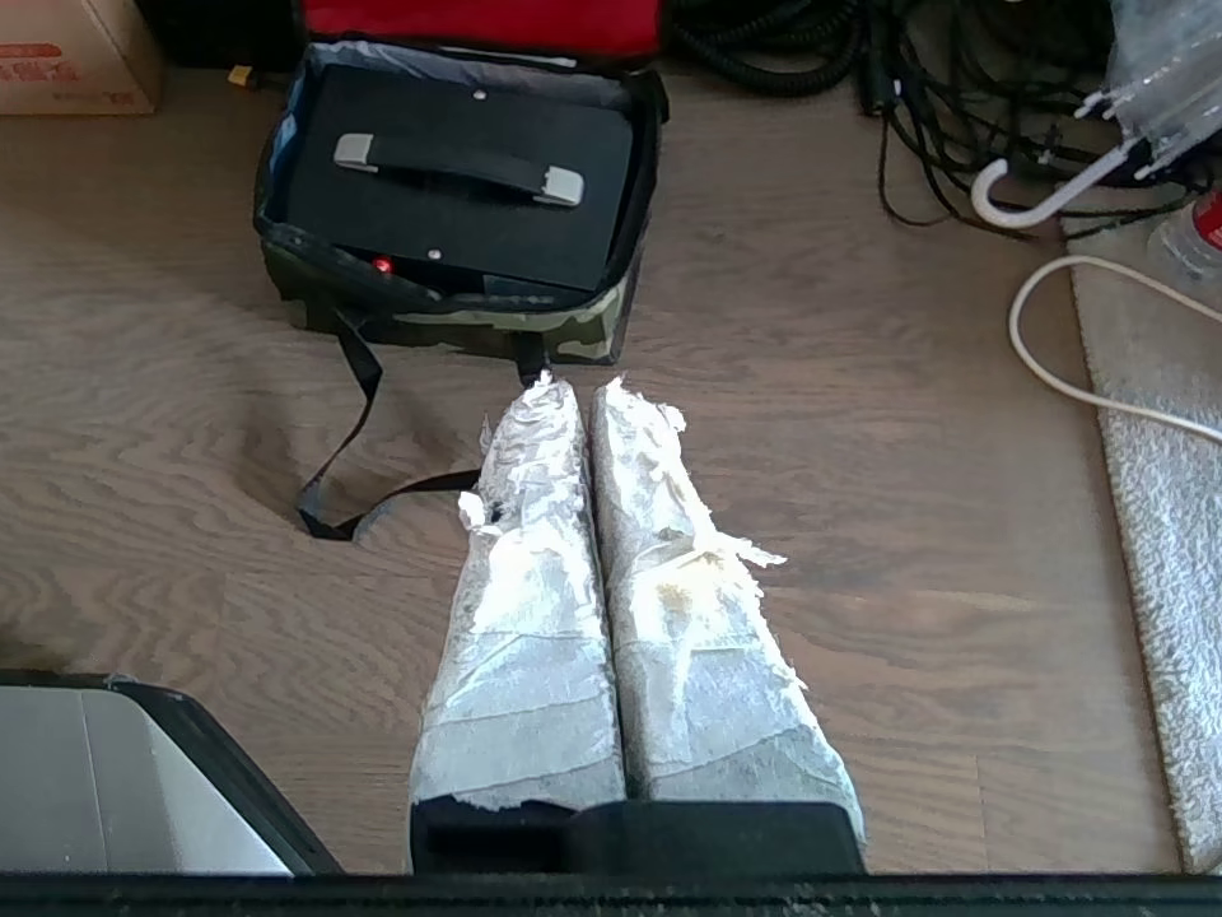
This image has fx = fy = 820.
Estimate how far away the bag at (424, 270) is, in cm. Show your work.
Physical size ≈ 28.7 cm
Endpoints: (267, 270), (638, 270)
Size in the image = 638 - 267 = 371 px
Distance = focal length × physical size / size in the image = 820 × 28.7 / 371 = 63.4 cm
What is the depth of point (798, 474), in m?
0.713
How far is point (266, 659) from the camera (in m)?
0.681
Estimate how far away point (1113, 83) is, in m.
0.630
